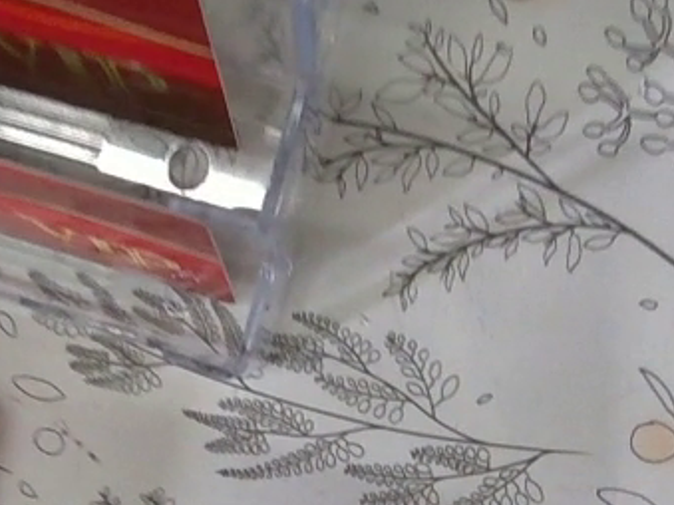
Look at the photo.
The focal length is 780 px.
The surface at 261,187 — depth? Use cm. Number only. 15.0
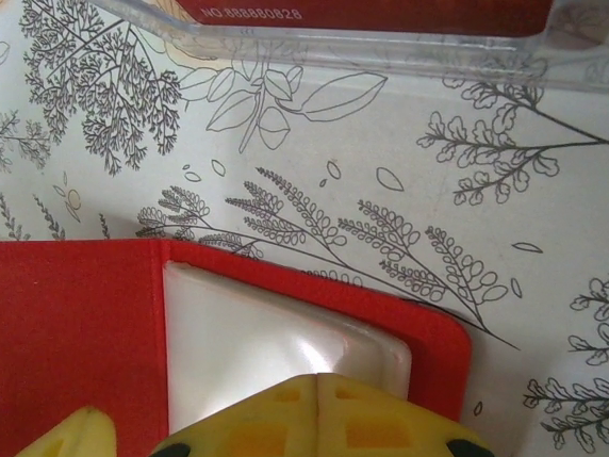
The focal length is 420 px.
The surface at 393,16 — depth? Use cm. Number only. 7.2
